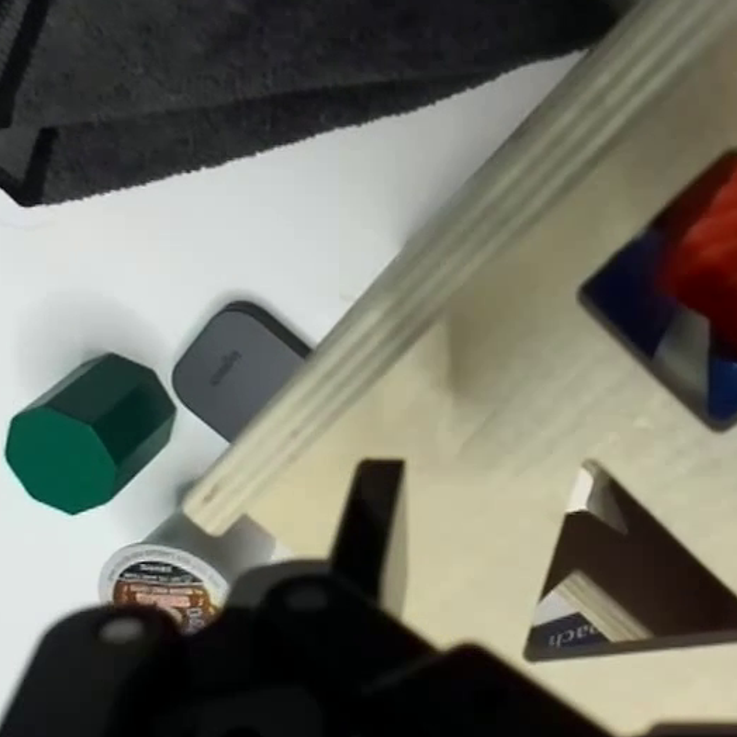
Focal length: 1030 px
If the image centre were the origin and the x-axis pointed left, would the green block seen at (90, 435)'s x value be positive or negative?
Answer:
Positive.
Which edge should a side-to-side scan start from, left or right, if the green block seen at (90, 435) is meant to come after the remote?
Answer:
Right.
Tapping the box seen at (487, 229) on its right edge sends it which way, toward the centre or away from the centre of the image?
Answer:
Toward the centre.
